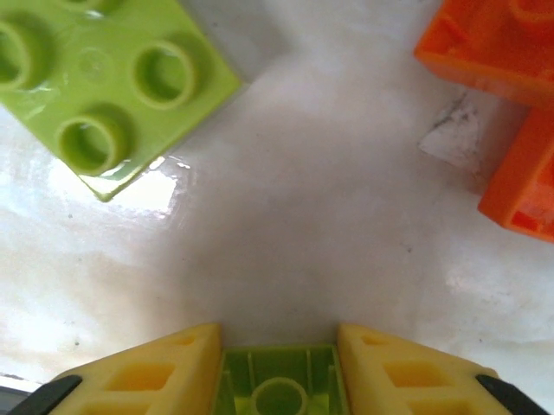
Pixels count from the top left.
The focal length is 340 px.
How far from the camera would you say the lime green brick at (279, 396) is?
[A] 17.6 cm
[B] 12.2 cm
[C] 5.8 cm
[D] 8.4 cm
[D]
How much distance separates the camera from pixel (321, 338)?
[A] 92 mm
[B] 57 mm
[A]
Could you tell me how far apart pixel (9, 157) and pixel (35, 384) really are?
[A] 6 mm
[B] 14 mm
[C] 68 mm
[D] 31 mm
[C]
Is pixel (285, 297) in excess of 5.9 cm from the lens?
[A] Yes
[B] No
[A]
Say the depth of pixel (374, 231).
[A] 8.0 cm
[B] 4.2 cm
[A]
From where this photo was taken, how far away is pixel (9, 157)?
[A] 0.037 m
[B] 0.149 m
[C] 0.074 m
[C]
